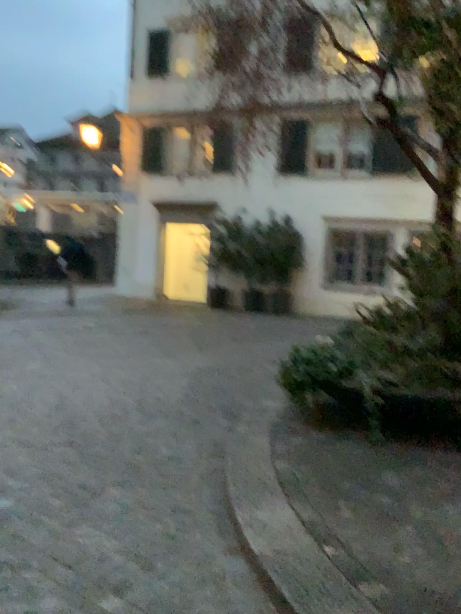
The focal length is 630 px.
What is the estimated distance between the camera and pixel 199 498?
3.53 m

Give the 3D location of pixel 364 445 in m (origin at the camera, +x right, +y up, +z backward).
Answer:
(0.93, -0.96, -4.36)

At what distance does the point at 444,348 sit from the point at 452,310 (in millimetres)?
304

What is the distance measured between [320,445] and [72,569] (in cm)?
207

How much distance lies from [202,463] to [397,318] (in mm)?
1965

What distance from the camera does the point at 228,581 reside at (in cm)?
261

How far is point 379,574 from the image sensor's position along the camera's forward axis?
248cm

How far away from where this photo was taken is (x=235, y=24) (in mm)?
4179

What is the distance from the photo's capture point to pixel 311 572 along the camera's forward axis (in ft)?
8.11

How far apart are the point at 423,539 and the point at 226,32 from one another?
3300 mm

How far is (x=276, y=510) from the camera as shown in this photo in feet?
10.1

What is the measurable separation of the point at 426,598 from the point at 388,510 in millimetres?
787

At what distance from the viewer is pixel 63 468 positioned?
3.89 m

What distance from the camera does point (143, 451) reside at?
4.23m

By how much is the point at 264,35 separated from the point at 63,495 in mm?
3240

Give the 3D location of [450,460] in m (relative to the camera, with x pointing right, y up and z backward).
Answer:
(1.41, -0.99, -4.03)

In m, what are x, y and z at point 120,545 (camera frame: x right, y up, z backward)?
(-0.50, -1.09, -2.90)

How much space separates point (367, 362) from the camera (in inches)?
187
